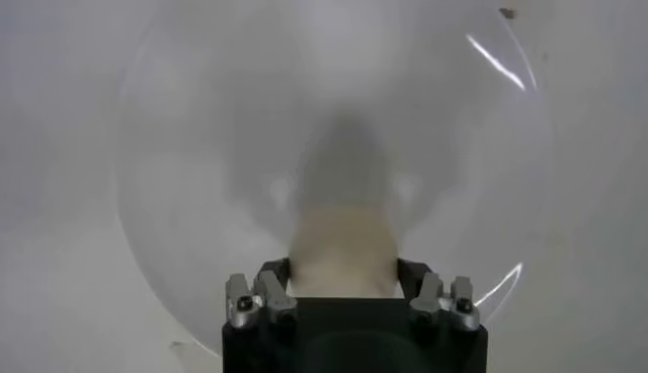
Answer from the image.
Along the camera's viewing axis, pixel <94, 210> is 24.3 cm out.
Pixel <409, 21> is at a depth of 25.1 cm.
Measured in 3D, the distance from pixel <409, 21> to pixel <41, 207> is 30.2 cm.
Pixel <67, 314> has a depth from the camera of 24.2 cm.
A straight line from pixel <94, 210> to pixel <534, 173> would be 33.6 cm long.
